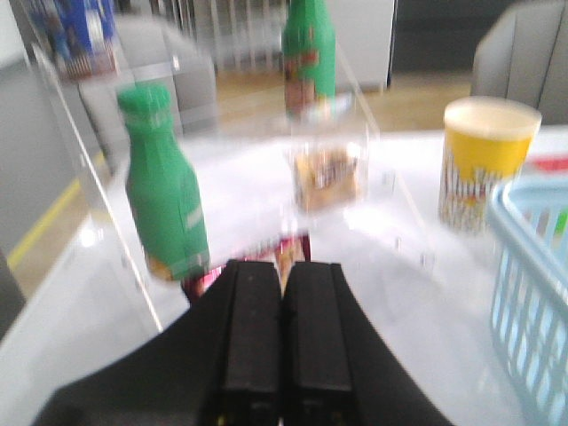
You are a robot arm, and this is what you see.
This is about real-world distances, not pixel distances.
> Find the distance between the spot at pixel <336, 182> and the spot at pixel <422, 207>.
about 0.271 meters
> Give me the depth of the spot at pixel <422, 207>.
about 0.724 meters
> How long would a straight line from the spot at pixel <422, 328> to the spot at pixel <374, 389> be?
about 0.484 meters
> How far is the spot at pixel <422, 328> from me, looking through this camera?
about 0.514 meters
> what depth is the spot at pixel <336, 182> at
about 0.513 meters
